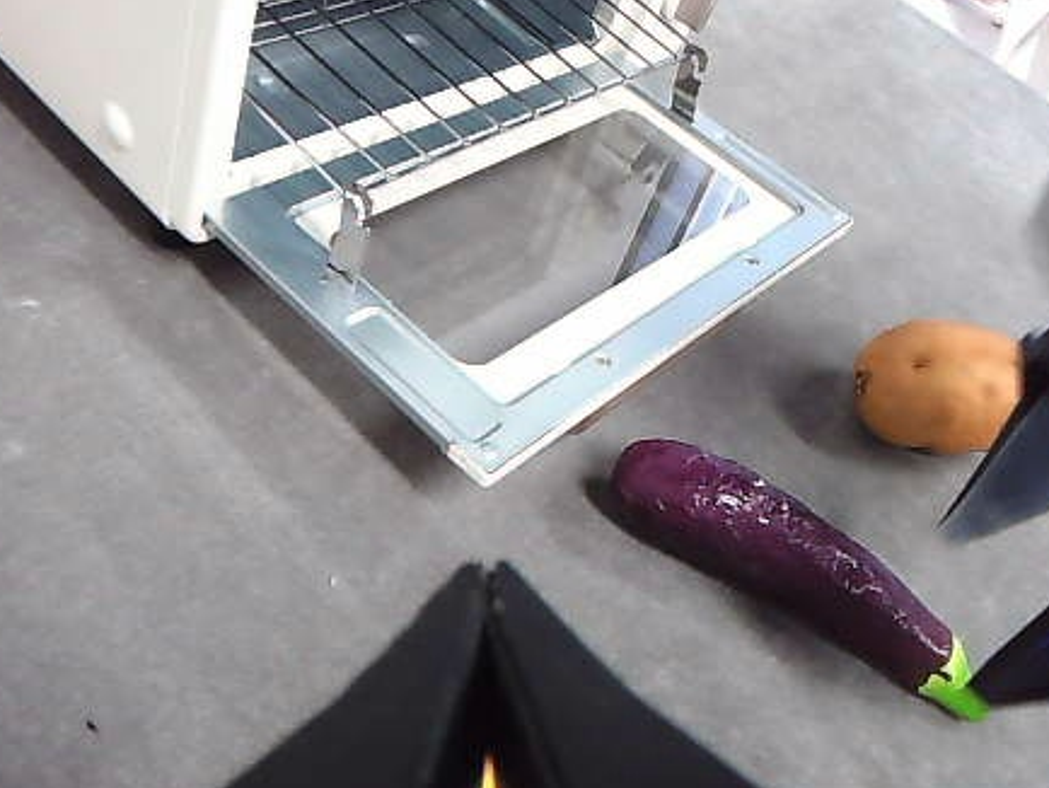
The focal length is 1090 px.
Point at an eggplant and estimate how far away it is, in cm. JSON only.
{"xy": [704, 508], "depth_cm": 42.7}
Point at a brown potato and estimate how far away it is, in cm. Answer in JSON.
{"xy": [936, 383], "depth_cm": 49.9}
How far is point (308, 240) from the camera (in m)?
0.438
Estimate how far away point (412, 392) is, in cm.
39.9
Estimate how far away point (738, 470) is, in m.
0.442
